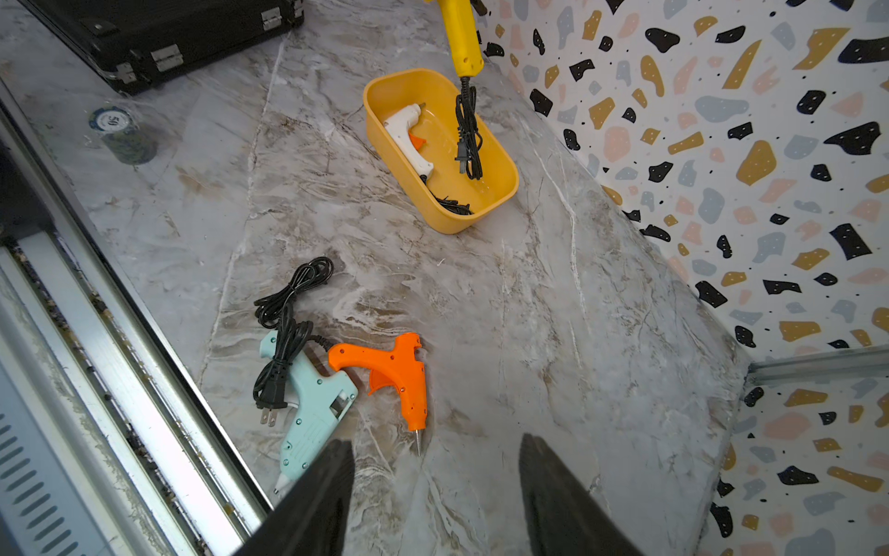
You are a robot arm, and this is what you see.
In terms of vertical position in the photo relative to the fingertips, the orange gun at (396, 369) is further up.
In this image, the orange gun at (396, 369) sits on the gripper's left.
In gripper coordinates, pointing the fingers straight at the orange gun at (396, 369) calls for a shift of 5.0 cm to the left and 16.1 cm down.
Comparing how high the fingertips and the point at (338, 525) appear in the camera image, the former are higher.
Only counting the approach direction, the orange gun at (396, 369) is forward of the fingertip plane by 21.2 cm.
